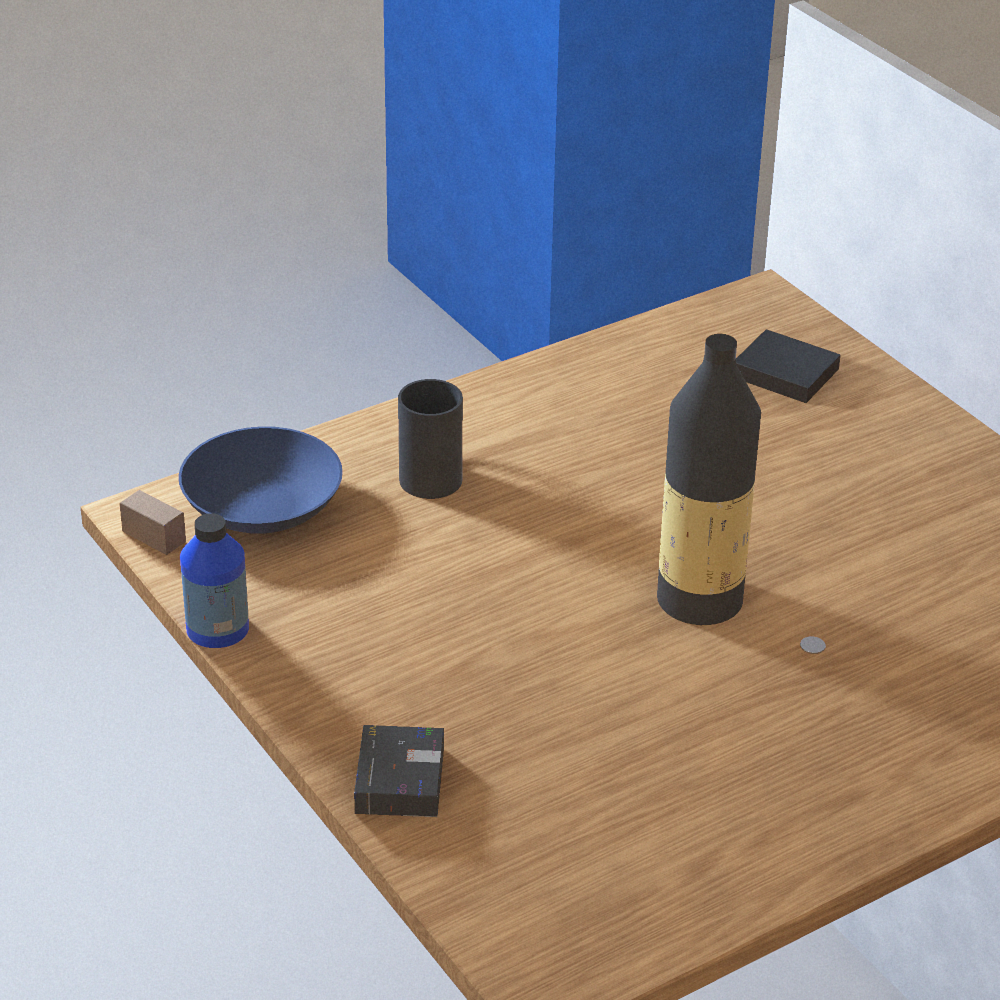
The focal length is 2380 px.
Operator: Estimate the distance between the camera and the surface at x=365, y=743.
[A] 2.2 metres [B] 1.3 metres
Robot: A
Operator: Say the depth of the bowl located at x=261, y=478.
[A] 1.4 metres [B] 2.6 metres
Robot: B
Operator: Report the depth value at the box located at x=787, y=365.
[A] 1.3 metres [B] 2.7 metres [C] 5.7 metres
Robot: B
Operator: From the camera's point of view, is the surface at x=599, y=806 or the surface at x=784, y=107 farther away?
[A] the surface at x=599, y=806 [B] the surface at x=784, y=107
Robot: B
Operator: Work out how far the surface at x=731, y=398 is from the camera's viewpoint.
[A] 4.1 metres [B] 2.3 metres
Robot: B
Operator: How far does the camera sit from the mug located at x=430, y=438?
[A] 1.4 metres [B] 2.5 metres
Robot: B
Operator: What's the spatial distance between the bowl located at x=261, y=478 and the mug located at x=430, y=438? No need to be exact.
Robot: 0.2 metres
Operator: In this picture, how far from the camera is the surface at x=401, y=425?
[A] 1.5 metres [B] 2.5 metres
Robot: B
